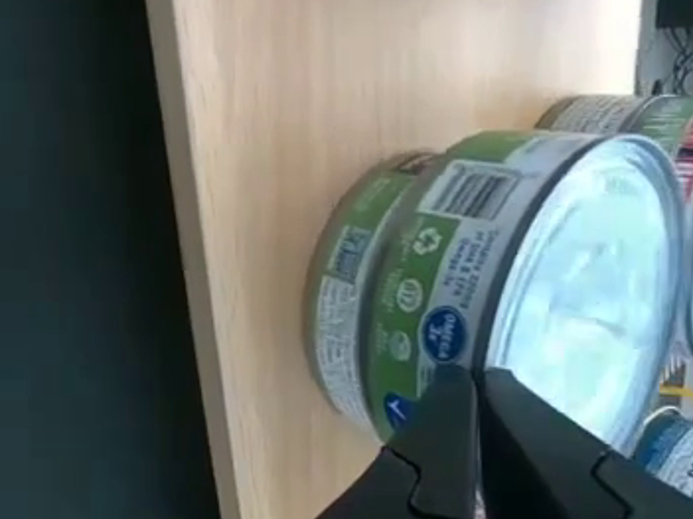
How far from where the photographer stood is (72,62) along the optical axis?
6.47 inches

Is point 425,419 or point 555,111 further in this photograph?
point 555,111

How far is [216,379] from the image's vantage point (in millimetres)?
156

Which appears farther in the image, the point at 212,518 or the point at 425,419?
the point at 212,518

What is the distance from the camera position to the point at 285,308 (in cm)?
16.3

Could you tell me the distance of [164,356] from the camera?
0.641 ft

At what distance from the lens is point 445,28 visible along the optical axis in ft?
0.589

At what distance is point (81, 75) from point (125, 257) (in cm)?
4.7

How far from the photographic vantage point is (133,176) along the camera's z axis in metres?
0.179

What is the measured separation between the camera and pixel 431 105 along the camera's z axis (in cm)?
18.3

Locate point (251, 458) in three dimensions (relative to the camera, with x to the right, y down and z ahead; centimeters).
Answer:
(-2.4, 5.1, 16.5)

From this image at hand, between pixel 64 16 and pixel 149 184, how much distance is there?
0.044 metres

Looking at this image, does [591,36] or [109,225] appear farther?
[591,36]

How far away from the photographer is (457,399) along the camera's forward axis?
89mm

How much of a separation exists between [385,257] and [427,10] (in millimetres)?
77

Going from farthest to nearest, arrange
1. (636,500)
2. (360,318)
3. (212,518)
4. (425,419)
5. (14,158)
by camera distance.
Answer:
(212,518), (14,158), (360,318), (425,419), (636,500)

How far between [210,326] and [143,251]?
0.148 ft

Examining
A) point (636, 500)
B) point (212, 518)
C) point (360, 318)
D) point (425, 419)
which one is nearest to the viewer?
point (636, 500)

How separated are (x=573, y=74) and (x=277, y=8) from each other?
0.127 metres

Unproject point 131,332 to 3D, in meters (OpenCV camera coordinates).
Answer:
(-0.060, 0.021, 0.188)

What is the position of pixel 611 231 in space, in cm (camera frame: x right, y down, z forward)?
(5.8, -0.6, 13.5)

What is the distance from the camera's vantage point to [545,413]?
0.083m
